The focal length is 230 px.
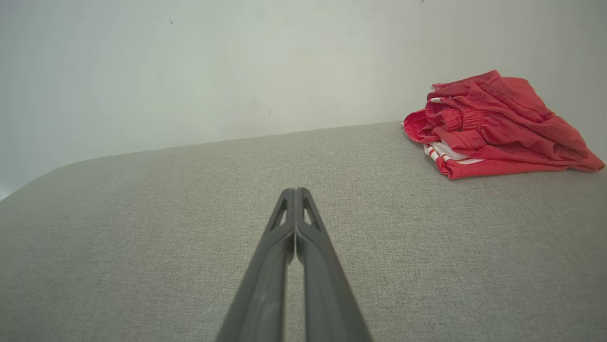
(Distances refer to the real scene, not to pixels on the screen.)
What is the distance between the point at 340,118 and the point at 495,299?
546mm

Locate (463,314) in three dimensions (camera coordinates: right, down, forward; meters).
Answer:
(0.112, 0.088, 0.159)

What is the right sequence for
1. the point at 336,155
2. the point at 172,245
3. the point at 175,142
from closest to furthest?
1. the point at 172,245
2. the point at 336,155
3. the point at 175,142

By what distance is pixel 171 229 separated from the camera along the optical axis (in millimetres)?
258

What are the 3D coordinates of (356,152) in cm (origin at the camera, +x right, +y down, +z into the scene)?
(7.9, -5.5, 34.8)

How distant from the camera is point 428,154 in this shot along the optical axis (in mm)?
304

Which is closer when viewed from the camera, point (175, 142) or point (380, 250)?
point (380, 250)

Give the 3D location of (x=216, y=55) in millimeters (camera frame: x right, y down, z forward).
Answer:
(-215, -330, 569)

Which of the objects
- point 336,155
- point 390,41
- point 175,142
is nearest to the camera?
point 336,155

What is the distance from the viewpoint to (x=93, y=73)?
60.6cm

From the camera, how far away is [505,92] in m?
0.248

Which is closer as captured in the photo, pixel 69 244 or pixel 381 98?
pixel 69 244

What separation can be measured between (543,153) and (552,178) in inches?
1.20

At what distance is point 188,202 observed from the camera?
0.292m

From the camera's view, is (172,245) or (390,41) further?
(390,41)

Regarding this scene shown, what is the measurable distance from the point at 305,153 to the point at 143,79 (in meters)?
0.547

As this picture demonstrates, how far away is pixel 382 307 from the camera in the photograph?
17.0cm

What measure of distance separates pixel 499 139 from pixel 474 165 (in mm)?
41

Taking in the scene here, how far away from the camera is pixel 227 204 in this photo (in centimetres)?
27.7

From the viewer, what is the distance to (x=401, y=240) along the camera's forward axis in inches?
8.28

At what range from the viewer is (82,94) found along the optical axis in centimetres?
63.8

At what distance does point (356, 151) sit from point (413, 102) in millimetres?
365

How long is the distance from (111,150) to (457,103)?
917 mm
